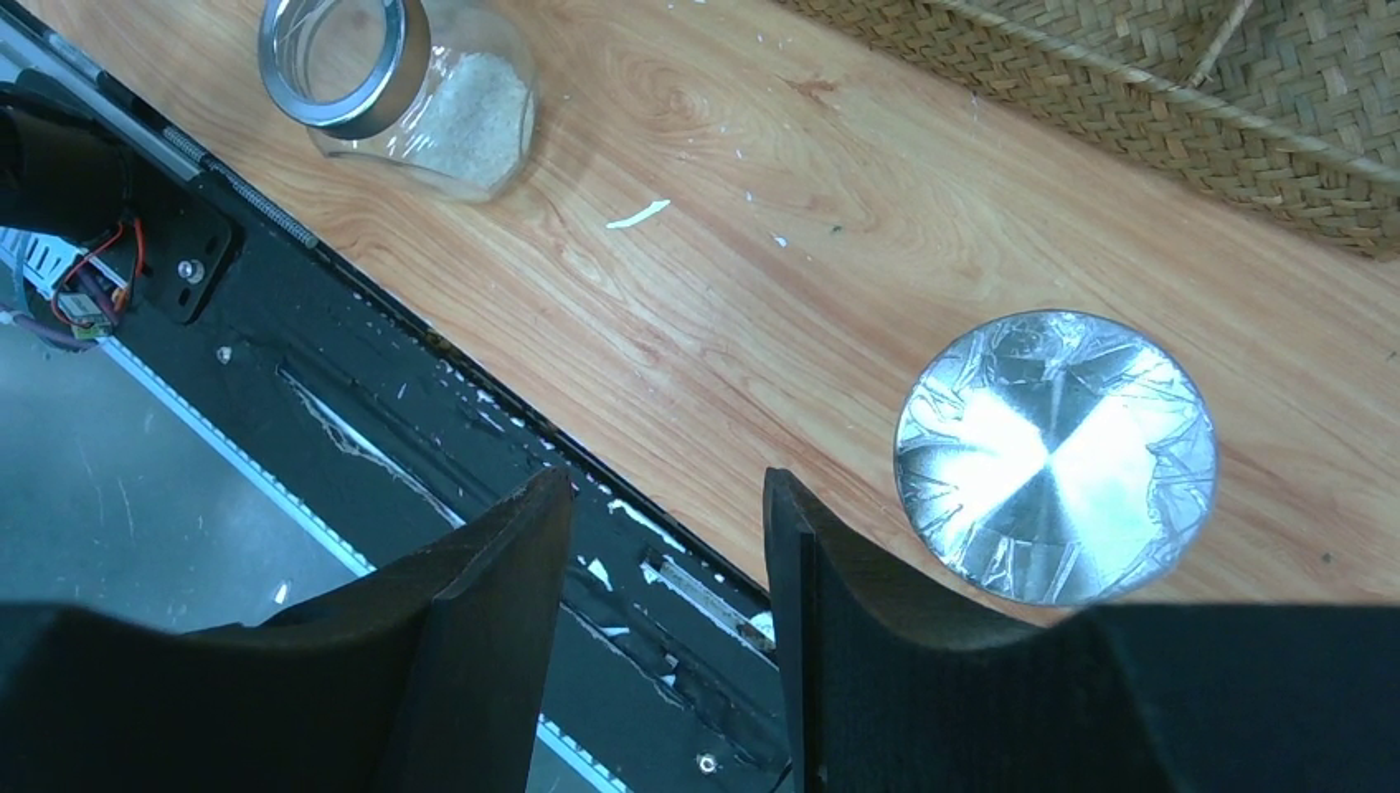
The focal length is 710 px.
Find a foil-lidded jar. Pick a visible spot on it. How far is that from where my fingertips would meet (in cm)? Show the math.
Where the fingertips would meet: pixel (665, 486), depth: about 14.9 cm
Foil-lidded jar: pixel (400, 75), depth: about 26.5 cm
Forward = object depth - fingertip depth = 26.5 - 14.9 = 11.6 cm
Right of the fingertips: about -10.4 cm
Down from the fingertips: about -13.9 cm
Straight-line distance = sqrt(forward^2 + right^2 + down^2) = sqrt(11.6^2 + (-10.4)^2 + (-13.9)^2) = 20.9 cm
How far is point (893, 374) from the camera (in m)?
0.317
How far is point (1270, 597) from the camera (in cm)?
28.0
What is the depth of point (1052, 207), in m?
0.299
